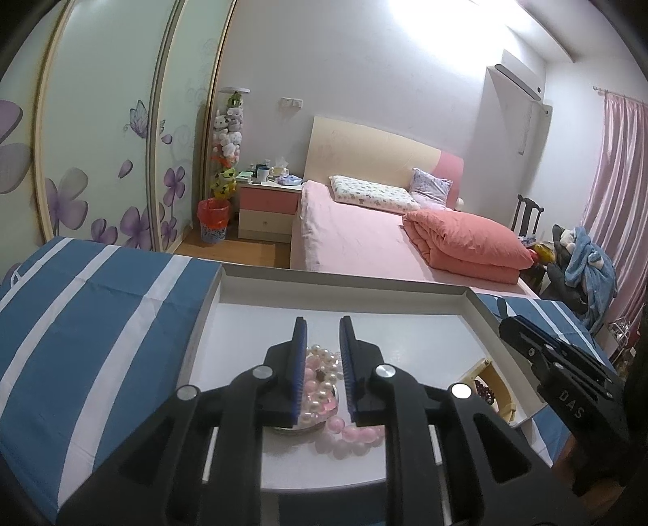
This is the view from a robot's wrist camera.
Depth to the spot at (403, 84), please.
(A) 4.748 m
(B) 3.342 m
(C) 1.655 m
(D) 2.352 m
(C) 1.655 m
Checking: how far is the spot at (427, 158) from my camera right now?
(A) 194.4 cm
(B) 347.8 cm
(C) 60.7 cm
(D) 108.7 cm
(A) 194.4 cm
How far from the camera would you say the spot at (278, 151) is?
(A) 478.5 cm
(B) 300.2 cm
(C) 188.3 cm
(C) 188.3 cm
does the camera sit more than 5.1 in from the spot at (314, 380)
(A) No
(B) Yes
(B) Yes
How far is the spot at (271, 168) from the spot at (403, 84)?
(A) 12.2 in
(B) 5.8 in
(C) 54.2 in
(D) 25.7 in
(C) 54.2 in
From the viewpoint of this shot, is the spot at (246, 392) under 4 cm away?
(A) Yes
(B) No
(B) No
